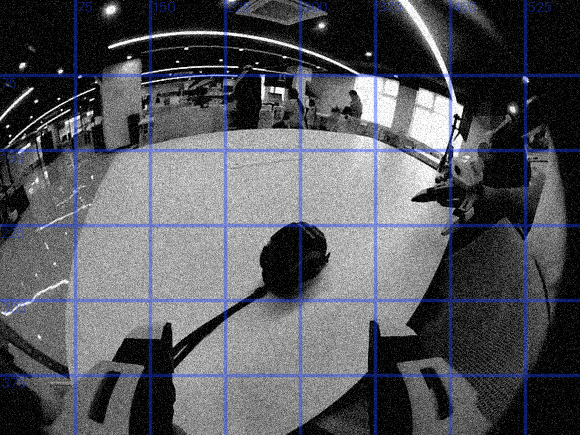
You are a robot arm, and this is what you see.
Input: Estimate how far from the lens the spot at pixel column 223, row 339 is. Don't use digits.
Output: Seven inches.
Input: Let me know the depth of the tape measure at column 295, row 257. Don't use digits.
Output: Eight inches.
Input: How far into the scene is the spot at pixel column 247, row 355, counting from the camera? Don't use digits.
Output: Seven inches.
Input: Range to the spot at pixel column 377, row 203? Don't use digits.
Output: Nineteen inches.
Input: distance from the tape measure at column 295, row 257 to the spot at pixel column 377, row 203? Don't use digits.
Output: Fifteen inches.
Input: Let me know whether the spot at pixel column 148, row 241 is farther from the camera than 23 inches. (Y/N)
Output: N.
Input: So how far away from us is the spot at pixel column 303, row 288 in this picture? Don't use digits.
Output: Ten inches.
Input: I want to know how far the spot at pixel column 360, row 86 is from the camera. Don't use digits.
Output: One hundred eighty-four inches.
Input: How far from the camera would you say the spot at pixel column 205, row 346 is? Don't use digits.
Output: Seven inches.
